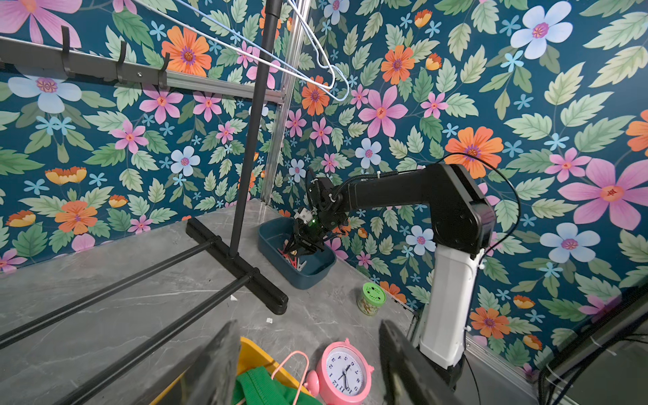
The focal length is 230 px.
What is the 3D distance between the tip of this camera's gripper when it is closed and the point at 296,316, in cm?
52.2

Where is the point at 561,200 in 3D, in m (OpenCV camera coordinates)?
(0.534, -0.008, 0.485)

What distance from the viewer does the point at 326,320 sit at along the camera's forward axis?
1.918 feet

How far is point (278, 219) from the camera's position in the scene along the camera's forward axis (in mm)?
784

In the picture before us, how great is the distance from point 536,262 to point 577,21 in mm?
460

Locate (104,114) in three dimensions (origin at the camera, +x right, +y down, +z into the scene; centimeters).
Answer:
(-44.4, -18.0, 48.0)

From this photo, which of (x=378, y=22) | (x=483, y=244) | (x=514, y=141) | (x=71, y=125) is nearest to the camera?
(x=483, y=244)

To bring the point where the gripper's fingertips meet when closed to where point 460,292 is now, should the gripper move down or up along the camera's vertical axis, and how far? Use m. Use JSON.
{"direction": "down", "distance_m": 0.075}

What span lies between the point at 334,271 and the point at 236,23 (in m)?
0.73

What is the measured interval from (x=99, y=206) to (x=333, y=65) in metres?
0.73

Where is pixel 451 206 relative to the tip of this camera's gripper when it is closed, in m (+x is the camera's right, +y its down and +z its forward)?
(0.200, -0.047, 0.231)

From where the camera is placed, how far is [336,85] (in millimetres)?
726

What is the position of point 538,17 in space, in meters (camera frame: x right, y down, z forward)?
(0.440, -0.340, 0.439)

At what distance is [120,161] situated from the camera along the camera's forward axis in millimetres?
543

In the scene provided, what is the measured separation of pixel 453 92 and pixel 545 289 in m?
0.49

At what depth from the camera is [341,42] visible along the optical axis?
2.242 ft

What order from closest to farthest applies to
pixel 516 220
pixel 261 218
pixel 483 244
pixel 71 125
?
pixel 483 244 → pixel 71 125 → pixel 516 220 → pixel 261 218

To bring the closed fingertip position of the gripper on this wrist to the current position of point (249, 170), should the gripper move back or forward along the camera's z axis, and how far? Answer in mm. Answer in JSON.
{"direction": "forward", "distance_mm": 409}

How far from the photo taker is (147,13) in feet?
1.50

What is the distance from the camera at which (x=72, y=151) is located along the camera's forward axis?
0.47 m

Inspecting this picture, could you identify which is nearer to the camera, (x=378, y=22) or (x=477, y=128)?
(x=477, y=128)

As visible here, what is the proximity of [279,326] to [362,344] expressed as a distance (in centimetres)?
21.0

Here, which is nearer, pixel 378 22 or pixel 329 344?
pixel 329 344

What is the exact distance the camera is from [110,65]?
1.400 feet

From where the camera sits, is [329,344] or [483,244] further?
[329,344]

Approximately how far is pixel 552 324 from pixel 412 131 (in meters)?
0.56

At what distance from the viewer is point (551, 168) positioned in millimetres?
481
